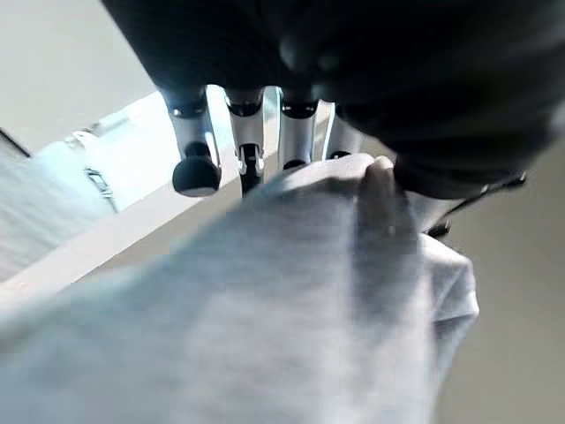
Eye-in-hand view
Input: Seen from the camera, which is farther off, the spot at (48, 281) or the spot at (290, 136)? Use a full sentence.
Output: Comparing how far the spot at (48, 281) and the spot at (290, 136) are from the camera, the farther is the spot at (48, 281).
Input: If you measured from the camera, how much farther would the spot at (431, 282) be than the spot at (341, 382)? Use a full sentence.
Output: The offset in depth of the spot at (431, 282) relative to the spot at (341, 382) is 0.9in.
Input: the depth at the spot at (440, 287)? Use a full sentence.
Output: The range from the camera to the spot at (440, 287) is 3.3in.
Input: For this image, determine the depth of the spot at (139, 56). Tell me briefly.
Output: The spot at (139, 56) appears at a camera distance of 3.1in.
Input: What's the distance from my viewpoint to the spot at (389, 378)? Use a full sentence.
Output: The spot at (389, 378) has a depth from the camera of 2.6in.
